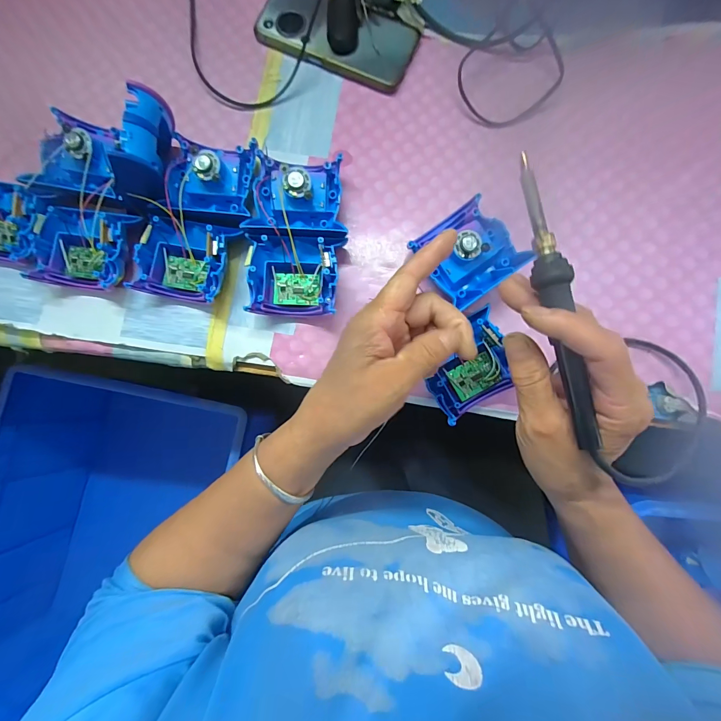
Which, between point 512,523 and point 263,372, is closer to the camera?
point 263,372

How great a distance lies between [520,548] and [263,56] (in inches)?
21.43

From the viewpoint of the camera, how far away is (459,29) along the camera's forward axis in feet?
1.21

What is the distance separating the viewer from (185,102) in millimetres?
371

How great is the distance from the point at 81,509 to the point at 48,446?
17.9 cm

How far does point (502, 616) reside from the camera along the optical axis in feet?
0.73

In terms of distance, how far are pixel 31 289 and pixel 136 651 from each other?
1.153ft

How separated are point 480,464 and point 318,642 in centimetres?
30.2

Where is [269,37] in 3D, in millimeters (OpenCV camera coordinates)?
(-97, -343, 374)

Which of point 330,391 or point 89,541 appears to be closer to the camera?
point 330,391

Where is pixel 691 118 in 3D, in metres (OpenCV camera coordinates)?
(0.321, -0.235, 0.342)

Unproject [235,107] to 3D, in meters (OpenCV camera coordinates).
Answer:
(-0.134, -0.271, 0.377)

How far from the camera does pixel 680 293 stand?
329mm

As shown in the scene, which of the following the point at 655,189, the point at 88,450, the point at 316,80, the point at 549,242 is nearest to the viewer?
the point at 549,242

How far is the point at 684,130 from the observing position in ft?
1.12

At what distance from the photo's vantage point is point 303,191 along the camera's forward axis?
12.86 inches

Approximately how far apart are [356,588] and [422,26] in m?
0.53

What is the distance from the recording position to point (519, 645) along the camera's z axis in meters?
0.21

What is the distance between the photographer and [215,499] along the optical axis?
0.892 ft

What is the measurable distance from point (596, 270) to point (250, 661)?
16.20 inches

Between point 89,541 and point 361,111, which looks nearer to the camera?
point 361,111

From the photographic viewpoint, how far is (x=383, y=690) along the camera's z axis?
169 mm

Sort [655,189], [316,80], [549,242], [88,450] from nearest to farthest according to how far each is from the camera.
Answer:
1. [549,242]
2. [655,189]
3. [316,80]
4. [88,450]
